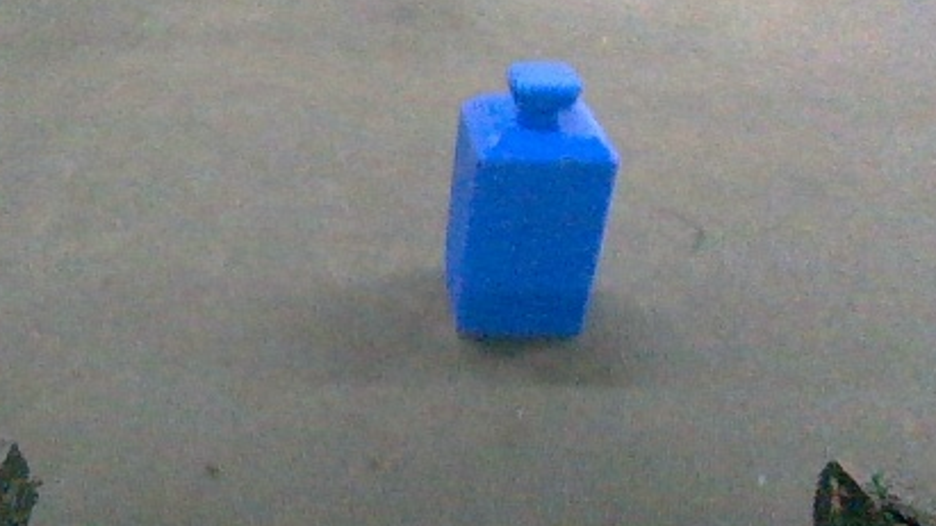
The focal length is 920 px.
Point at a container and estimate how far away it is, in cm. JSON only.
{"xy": [536, 167], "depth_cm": 29.2}
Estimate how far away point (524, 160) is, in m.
0.29
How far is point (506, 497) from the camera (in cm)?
26.7
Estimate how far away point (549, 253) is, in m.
0.31
